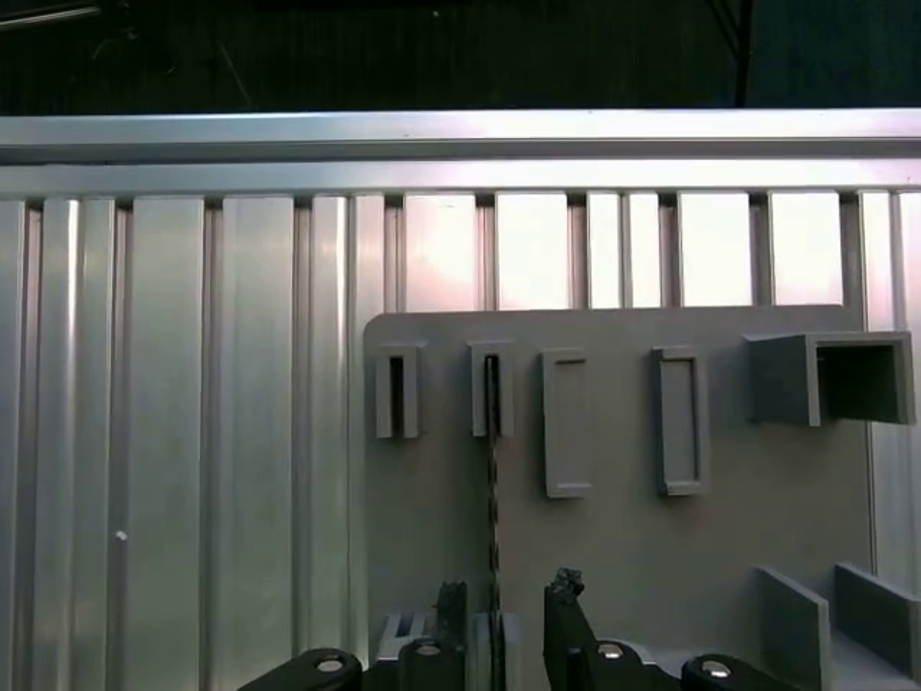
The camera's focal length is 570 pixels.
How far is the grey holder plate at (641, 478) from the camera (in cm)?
23.7
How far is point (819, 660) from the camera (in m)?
0.193
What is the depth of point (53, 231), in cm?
24.3
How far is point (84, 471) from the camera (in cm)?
24.0
